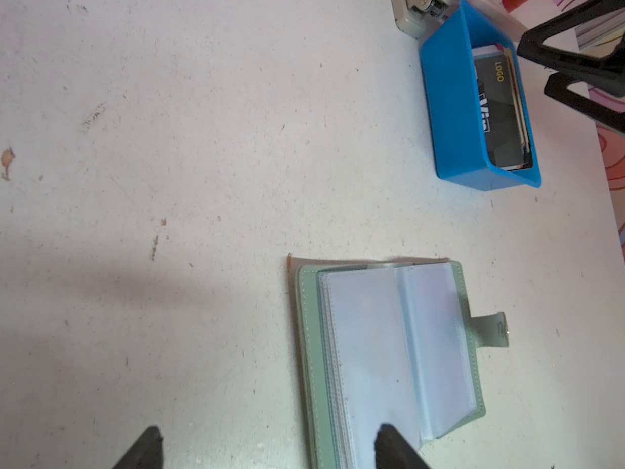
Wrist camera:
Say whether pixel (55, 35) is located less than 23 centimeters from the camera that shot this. Yep
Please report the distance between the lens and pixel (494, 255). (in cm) Around 32.5 centimeters
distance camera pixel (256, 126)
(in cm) Around 18.1 centimeters
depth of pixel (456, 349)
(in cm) Around 24.3 centimeters
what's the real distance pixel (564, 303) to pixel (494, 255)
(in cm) Around 14.7 centimeters
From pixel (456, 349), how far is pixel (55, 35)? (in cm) Around 27.3 centimeters
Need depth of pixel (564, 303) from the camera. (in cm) Around 40.5 centimeters
